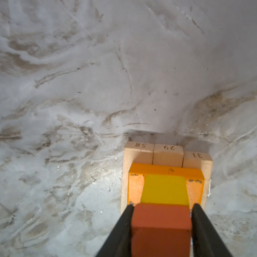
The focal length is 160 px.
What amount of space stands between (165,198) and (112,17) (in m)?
0.125

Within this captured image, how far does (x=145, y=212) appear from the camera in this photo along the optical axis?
3.36 inches

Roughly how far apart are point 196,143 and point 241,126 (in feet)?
0.134

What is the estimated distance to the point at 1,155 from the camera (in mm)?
178

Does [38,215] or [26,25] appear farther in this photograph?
[38,215]

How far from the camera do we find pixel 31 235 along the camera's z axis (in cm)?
20.1

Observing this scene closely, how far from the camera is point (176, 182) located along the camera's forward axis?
4.15 inches

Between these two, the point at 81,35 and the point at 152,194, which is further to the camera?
the point at 81,35

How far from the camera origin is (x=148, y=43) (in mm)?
121

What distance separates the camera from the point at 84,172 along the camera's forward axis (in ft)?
0.541

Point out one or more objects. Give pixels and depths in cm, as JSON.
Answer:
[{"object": "yellow arch", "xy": [164, 189], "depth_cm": 10.0}, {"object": "red-orange block", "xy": [161, 217], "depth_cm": 8.0}]

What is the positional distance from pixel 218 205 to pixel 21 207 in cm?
19.8

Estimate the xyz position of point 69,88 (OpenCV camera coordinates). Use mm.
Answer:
(-46, -31, 145)

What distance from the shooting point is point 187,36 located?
0.113m

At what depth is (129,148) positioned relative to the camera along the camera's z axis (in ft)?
0.437

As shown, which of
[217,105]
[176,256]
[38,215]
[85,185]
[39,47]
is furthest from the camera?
[38,215]

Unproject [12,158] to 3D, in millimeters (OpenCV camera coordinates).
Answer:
(-105, 26, 177)

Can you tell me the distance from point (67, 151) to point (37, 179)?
0.145 ft
